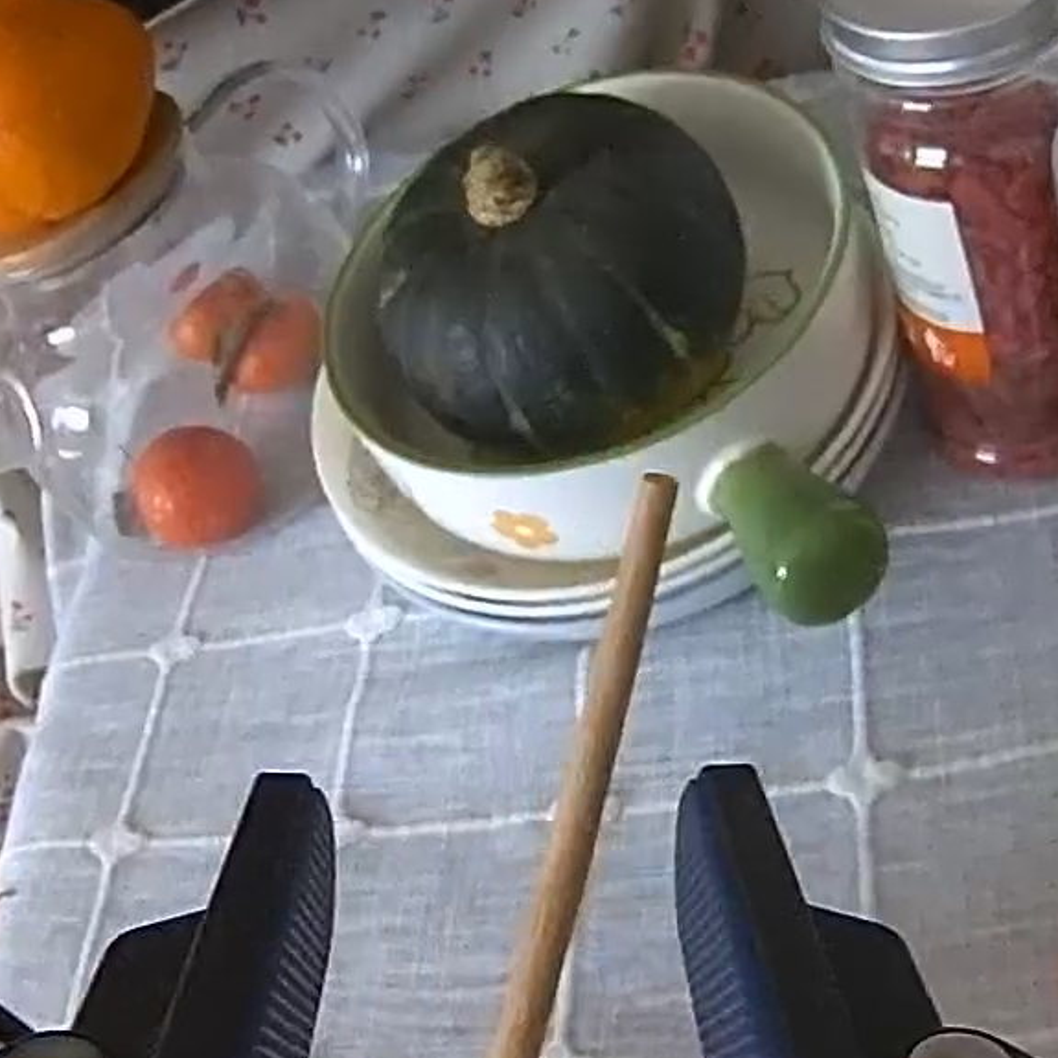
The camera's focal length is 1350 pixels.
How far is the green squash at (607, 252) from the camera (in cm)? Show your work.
Real span ~ 9.7 cm
Endpoints: (399, 376), (725, 183)
Span in pixels = sqrt((725 - 399)**2 + (376 - 183)**2) = 379 px
Depth = focal length * real span / span in pixels = 1350 * 9.7 / 379 = 34.6 cm
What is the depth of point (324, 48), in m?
0.54
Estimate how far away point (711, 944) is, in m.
0.10
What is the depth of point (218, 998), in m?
0.08
